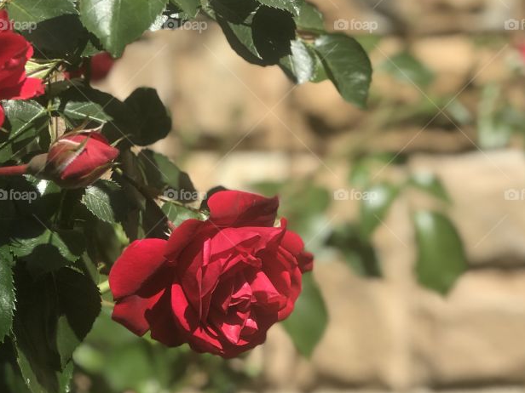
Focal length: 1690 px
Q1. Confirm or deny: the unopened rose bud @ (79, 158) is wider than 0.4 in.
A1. yes

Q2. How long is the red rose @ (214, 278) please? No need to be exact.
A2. about 3 in

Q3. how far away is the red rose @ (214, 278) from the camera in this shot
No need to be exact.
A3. about 26 in

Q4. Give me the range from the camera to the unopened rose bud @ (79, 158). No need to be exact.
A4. about 26 in

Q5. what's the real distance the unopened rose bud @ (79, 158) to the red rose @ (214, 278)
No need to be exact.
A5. about 3 in

